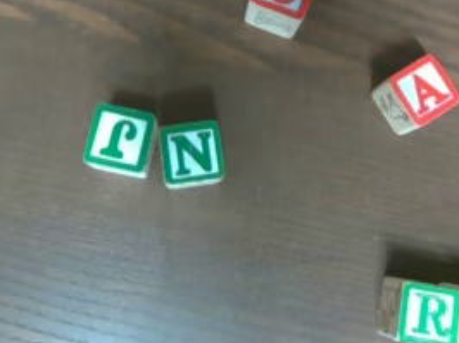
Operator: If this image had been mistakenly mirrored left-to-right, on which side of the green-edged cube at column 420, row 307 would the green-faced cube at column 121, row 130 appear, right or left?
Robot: Right
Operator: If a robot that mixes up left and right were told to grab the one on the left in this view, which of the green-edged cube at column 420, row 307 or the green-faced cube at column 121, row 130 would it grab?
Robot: The green-edged cube
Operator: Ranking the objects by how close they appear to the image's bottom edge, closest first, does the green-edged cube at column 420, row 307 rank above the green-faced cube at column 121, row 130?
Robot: Yes
